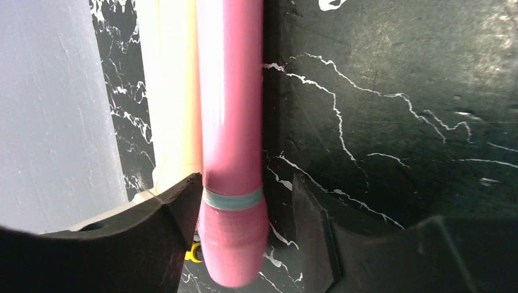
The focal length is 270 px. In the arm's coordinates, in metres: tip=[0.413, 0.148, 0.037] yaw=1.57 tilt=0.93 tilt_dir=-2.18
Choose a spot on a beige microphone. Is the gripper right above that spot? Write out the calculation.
Beige microphone: pixel (174, 91)
Where the gripper would land: (247, 179)
Gap right in the picture ≈ -0.052 m
Gap up in the picture ≈ 0.044 m
Picture right, in the arm's axes = (cos(yaw), sin(yaw)) = (cos(1.57), sin(1.57)) = (0.001, 1.000)
Picture up, in the arm's axes = (-sin(yaw), cos(yaw)) = (-1.000, 0.001)
Move = gap right × picture right + gap up × picture up = -0.052 × (0.001, 1.000) + 0.044 × (-1.000, 0.001) = (-0.044, -0.052) m
Target = tip + move = (0.413, 0.148) + (-0.044, -0.052) = (0.369, 0.096) m
Distance to move = √((-0.044)² + (-0.052)²) = 0.068 m
Lined up (within 0.02 m)? 0.068 ≥ 0.02, so no
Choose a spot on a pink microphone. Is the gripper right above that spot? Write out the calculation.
Pink microphone: pixel (229, 91)
Where the gripper would land: (247, 179)
Gap right in the picture ≈ -0.009 m
Gap up in the picture ≈ 0.049 m
Picture right, in the arm's axes = (cos(yaw), sin(yaw)) = (cos(1.57), sin(1.57)) = (0.001, 1.000)
Picture up, in the arm's axes = (-sin(yaw), cos(yaw)) = (-1.000, 0.001)
Move = gap right × picture right + gap up × picture up = -0.009 × (0.001, 1.000) + 0.049 × (-1.000, 0.001) = (-0.049, -0.009) m
Target = tip + move = (0.413, 0.148) + (-0.049, -0.009) = (0.364, 0.139) m
Distance to move = √((-0.049)² + (-0.009)²) = 0.050 m
Lined up (within 0.02 m)? 0.050 ≥ 0.02, so no
